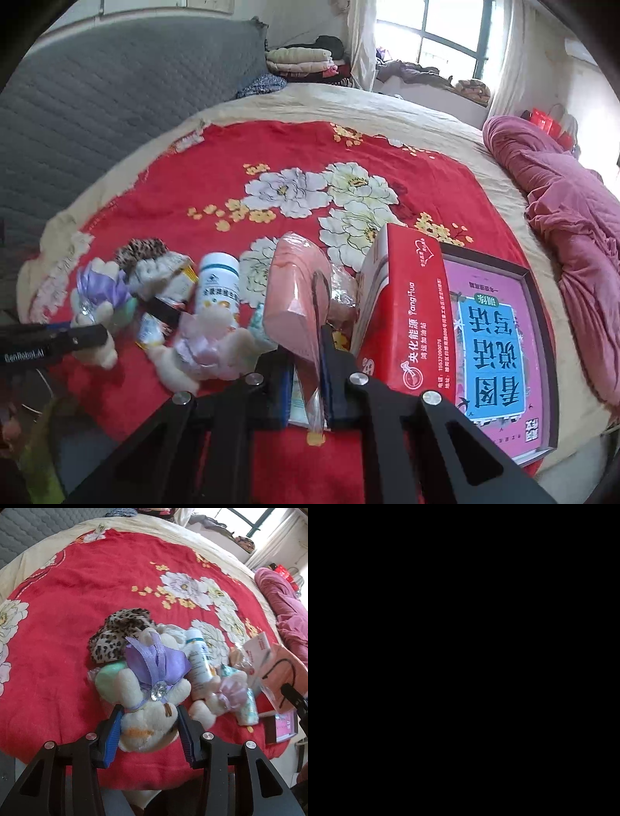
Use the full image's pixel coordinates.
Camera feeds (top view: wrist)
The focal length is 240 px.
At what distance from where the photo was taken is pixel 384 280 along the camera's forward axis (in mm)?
195

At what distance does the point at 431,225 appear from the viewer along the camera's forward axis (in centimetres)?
37.5

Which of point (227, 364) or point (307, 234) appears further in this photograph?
point (307, 234)

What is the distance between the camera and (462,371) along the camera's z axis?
21.4 cm

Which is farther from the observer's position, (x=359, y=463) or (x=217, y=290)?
(x=217, y=290)

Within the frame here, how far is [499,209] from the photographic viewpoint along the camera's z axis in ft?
1.541

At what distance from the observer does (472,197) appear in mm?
453

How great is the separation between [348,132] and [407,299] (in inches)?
22.34

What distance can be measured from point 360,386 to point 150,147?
0.877 m

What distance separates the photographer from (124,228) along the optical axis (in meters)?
0.331

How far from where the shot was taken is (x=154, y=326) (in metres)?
0.210

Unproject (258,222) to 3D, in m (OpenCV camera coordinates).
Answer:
(-0.074, -0.073, 0.348)

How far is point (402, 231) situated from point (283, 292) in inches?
7.27

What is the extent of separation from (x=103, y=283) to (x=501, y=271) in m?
0.522

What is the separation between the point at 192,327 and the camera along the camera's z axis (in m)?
0.166

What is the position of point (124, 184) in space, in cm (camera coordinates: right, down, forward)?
(-46.0, -21.8, 43.5)

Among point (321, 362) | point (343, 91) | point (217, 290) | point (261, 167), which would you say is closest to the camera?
point (321, 362)
